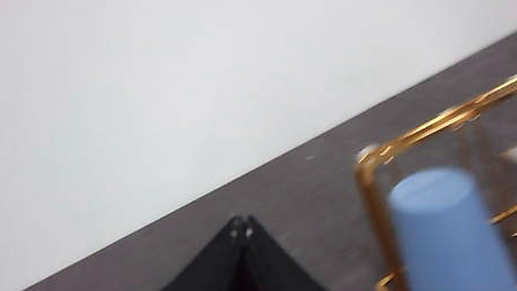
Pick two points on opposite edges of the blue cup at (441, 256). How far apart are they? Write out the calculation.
True size ≈ 7.1 cm
Endpoints: (405, 265), (503, 242)
Size in pixels = sqrt((503 - 405)^2 + (265 - 242)^2) = 101 px
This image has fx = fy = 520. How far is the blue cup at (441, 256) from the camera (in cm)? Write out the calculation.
Depth = focal length * true size / size in pixels = 520 * 7.1 / 101 = 36.6 cm
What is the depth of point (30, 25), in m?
0.679
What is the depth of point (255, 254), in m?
0.107
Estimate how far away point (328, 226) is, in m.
0.620
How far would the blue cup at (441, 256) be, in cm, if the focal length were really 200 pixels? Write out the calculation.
Depth = focal length * true size / size in pixels = 200 * 7.1 / 101 = 14.1 cm
